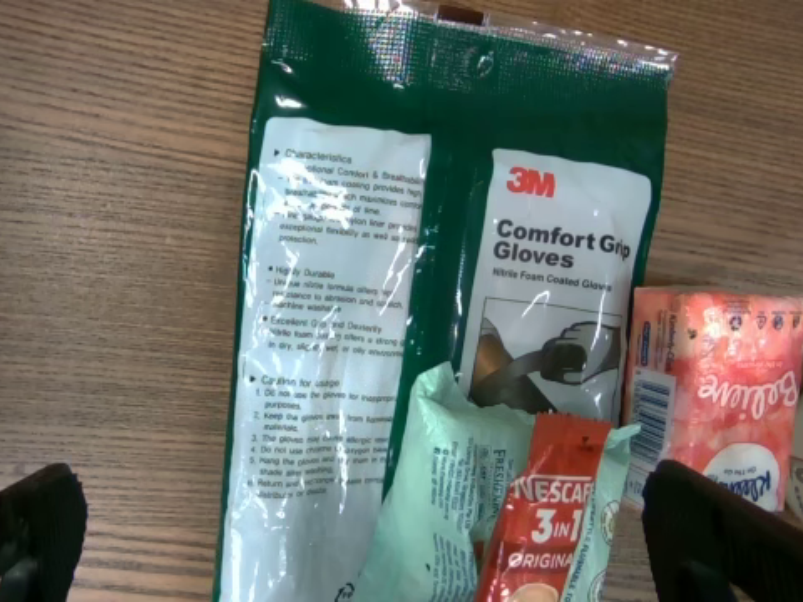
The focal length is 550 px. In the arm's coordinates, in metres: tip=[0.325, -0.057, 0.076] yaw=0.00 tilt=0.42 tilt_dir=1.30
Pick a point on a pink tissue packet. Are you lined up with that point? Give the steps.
Pink tissue packet: at (718, 341)
Spot straight below the gripper: (335, 400)
Gap right in the image ≈ 0.115 m
Gap up in the image ≈ 0.020 m
Image right, in the arm's axes = (cos(yaw), sin(yaw)) = (cos(0.00), sin(0.00)) = (1.000, 0.000)
Image up, in the arm's axes = (-sin(yaw), cos(yaw)) = (0.000, 1.000)
Move = gap right * image right + gap up * image up = 0.115 * (1.000, 0.000) + 0.020 * (0.000, 1.000) = (0.115, 0.020) m
New position = tip + move = (0.325, -0.057) + (0.115, 0.020) = (0.440, -0.037) m
Length of the move = sqrt(0.115^2 + 0.020^2) = 0.117 m
Lined up (within 0.02 m)? 0.117 >= 0.02, so no
